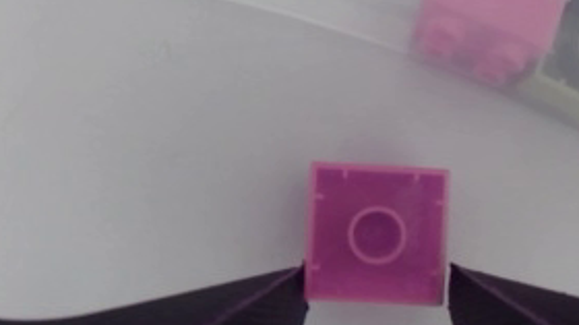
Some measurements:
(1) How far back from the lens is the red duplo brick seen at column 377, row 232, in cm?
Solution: 12.6
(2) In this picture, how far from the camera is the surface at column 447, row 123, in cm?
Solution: 12.4
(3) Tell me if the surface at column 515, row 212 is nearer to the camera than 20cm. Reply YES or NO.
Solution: YES.
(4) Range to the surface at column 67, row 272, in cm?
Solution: 13.5
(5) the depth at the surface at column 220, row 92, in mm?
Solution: 134
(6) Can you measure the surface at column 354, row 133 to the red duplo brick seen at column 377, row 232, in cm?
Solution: 2.8
